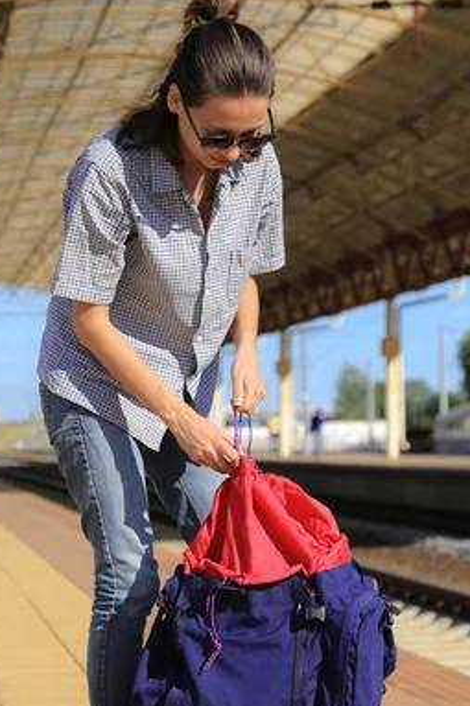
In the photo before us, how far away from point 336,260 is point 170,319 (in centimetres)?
4444

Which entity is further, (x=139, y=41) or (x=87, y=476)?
(x=139, y=41)

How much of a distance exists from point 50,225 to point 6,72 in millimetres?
21178

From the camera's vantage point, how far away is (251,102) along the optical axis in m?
3.48

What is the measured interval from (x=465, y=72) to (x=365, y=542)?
11.9 meters

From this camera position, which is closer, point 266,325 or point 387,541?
point 387,541

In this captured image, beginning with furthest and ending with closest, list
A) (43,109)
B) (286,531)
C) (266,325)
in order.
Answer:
(266,325)
(43,109)
(286,531)

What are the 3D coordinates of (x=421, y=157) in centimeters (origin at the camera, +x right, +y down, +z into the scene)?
(411, -431, 3566)

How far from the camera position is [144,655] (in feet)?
11.4

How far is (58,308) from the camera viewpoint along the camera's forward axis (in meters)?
3.80

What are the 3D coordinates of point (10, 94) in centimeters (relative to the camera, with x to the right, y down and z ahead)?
(-494, -567, 3585)

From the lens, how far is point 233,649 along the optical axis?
3.38 m

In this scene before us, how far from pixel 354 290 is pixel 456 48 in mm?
18861

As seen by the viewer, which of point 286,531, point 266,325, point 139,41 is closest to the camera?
point 286,531

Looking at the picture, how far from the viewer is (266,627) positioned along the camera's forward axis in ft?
11.1

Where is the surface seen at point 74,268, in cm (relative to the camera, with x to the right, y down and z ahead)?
(-35, -19, 357)

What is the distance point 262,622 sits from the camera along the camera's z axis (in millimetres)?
3388

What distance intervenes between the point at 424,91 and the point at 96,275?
28.2 meters

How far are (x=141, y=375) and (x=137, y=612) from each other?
587mm

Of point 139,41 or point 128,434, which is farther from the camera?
point 139,41

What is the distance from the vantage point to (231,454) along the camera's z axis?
11.5 feet

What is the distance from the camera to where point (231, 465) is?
140 inches

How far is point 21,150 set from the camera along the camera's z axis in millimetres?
42895
